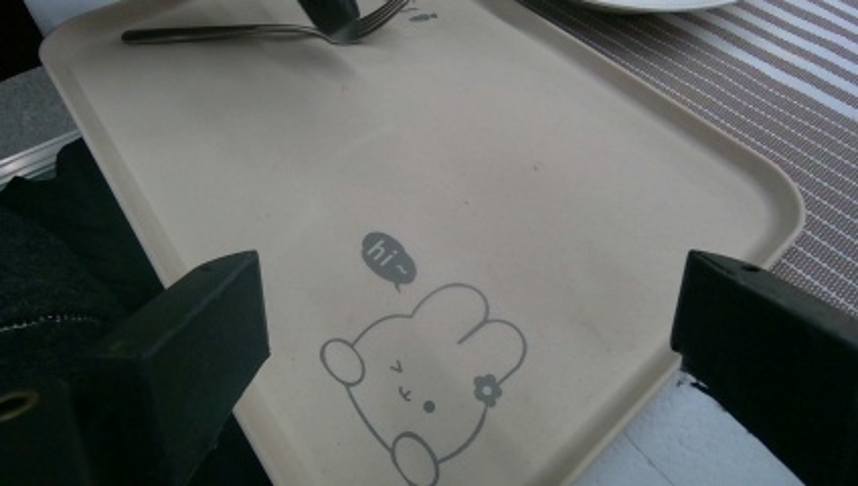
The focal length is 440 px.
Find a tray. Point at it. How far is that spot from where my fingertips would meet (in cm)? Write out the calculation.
Where the fingertips would meet: at (462, 268), depth ≈ 11.2 cm
Tray: at (472, 191), depth ≈ 22.6 cm
Forward = object depth − fingertip depth = 22.6 − 11.2 = 11.4 cm
Right of the fingertips ≈ 1.4 cm
Down from the fingertips ≈ -3.3 cm
Straight-line distance = √(forward² + right² + down²) = √(11.4² + 1.4² + (-3.3)²) = 12.0 cm
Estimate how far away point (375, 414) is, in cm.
16.9
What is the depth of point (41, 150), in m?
1.150
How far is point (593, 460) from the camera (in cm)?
15.6
